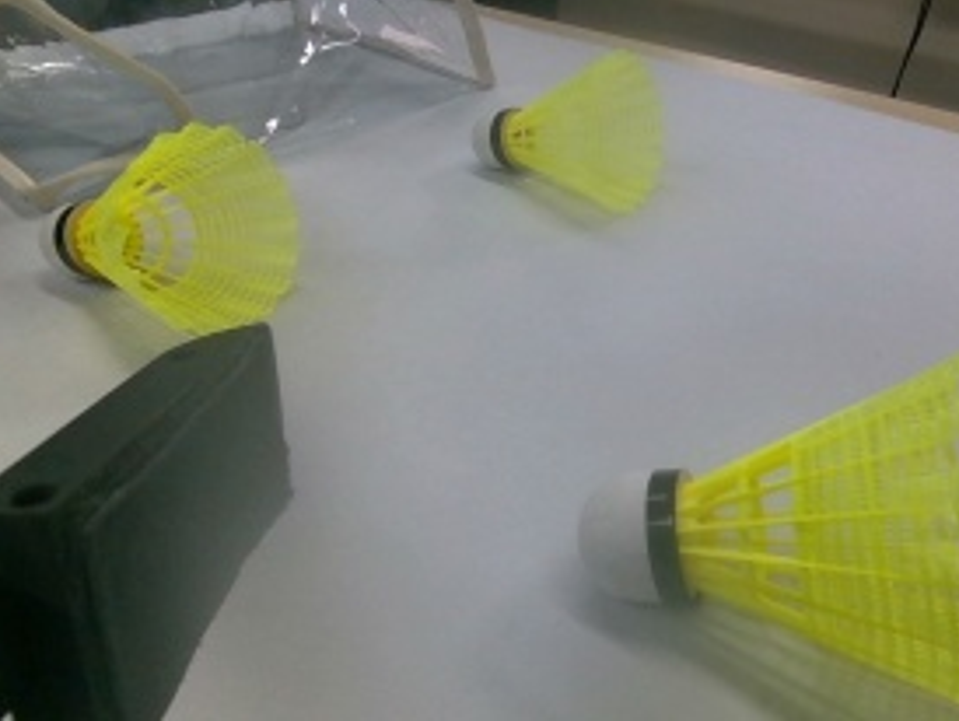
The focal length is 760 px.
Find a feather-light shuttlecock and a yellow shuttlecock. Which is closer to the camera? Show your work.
Feather-light shuttlecock: pixel (582, 134), depth ≈ 31.4 cm
Yellow shuttlecock: pixel (187, 232), depth ≈ 26.0 cm
Comparison: 26.0 < 31.4
Closer: yellow shuttlecock
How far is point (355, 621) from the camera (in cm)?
15.6
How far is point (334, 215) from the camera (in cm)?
30.7
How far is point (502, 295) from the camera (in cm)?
26.0
